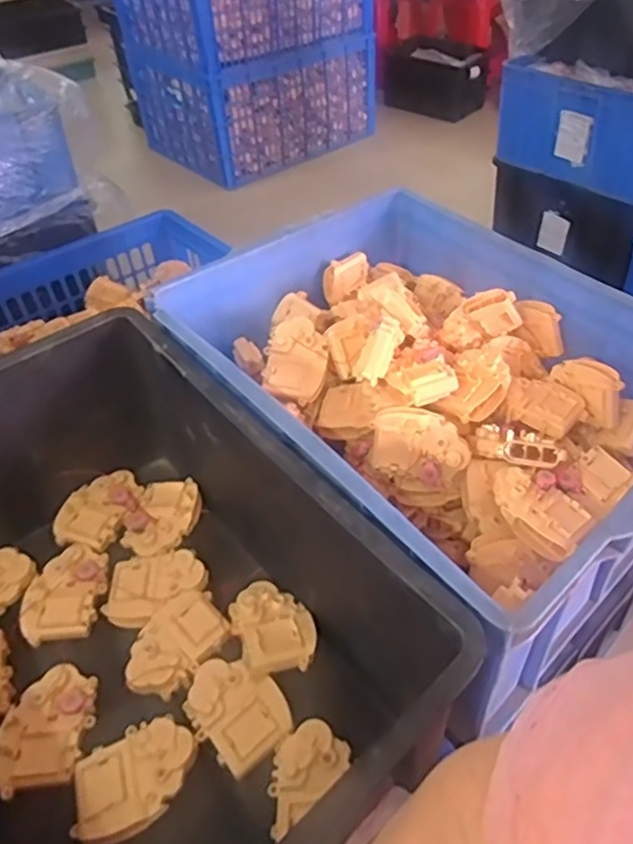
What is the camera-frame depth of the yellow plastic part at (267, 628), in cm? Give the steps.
Edge pixels: (268, 581), (268, 675)
Physical size across the line of sight ≈ 9.1 cm
Apparent size = 675 - 581 = 94 px
Focal length ≈ 640 px
Distance from the camera = focal length * physical size / apparent size = 640 * 9.1 / 94 = 62.0 cm
